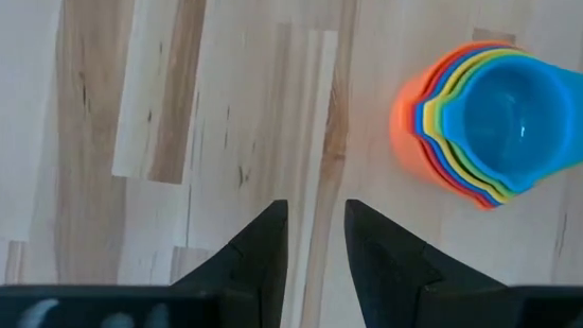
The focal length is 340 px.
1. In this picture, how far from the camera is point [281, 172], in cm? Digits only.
22.6
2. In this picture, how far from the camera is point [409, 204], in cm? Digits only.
23.4
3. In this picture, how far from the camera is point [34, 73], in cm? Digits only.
20.9
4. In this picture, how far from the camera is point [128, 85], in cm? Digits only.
21.5
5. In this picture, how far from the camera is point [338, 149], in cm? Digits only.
22.9
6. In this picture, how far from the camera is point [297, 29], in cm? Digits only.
22.4
